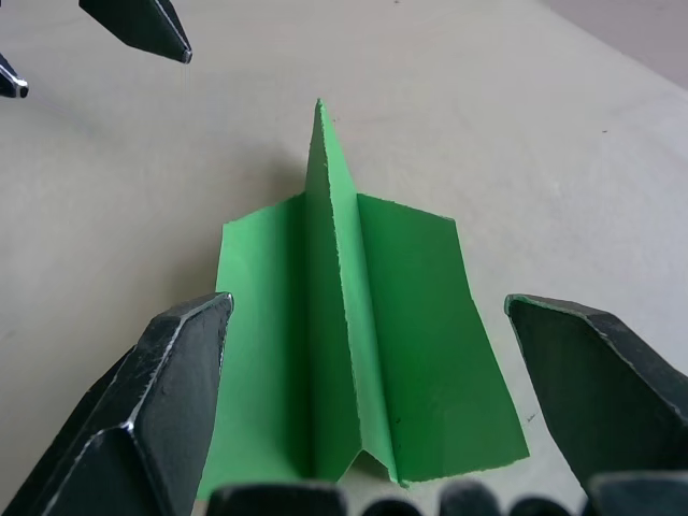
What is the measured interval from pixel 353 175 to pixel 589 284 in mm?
105

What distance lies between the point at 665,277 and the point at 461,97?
0.13 m

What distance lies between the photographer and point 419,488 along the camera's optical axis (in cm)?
11.9

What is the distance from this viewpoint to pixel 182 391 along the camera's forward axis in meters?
0.07

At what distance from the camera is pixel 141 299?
0.15 m

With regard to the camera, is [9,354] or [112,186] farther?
[112,186]

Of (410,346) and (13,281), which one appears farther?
(13,281)

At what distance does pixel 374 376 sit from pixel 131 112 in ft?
0.62

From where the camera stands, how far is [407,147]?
197 mm

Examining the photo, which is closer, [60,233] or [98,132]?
[60,233]

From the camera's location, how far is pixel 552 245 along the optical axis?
0.542ft

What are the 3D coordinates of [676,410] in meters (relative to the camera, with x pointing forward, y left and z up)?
(0.057, -0.046, -0.021)

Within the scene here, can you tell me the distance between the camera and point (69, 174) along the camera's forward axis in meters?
0.19

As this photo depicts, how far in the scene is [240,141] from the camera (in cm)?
20.4

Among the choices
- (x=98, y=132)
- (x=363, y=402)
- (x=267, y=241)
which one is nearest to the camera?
(x=363, y=402)

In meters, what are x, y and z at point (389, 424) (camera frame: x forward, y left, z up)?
(0.119, -0.013, -0.048)

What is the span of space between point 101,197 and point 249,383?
125 millimetres

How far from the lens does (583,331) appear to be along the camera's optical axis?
75mm

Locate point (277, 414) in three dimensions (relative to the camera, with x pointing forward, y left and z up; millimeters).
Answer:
(110, 17, -42)

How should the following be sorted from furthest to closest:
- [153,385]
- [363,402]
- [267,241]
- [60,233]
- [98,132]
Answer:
[98,132] → [60,233] → [267,241] → [363,402] → [153,385]

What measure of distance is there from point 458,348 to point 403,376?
0.02 meters

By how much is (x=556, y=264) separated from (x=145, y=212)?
0.17 metres

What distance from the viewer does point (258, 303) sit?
0.398ft
